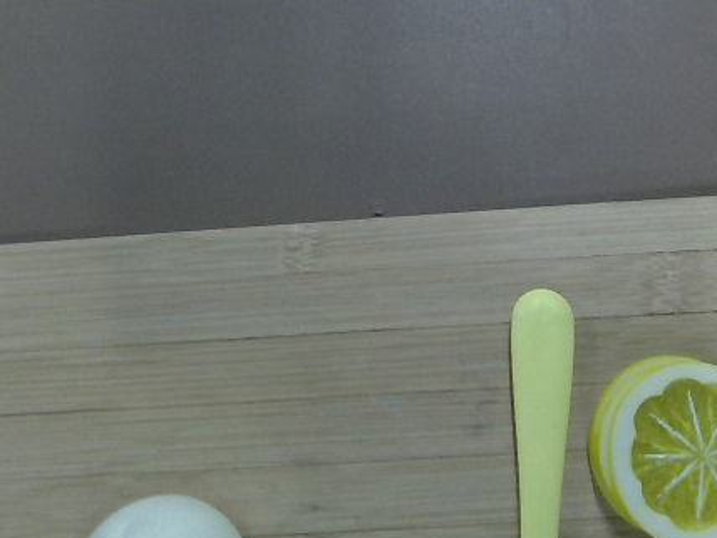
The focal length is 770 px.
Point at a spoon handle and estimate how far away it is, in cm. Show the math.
Pixel: (541, 324)
Endpoints: (516, 432), (567, 432)
Span in pixels = 567 − 516 = 51 px
Real span ≈ 1.7 cm
Distance = focal length × real span ÷ span in pixels = 770 × 1.7 ÷ 51 = 25.7 cm
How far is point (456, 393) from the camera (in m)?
0.28
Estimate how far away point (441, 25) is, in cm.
32.9
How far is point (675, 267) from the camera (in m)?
0.28
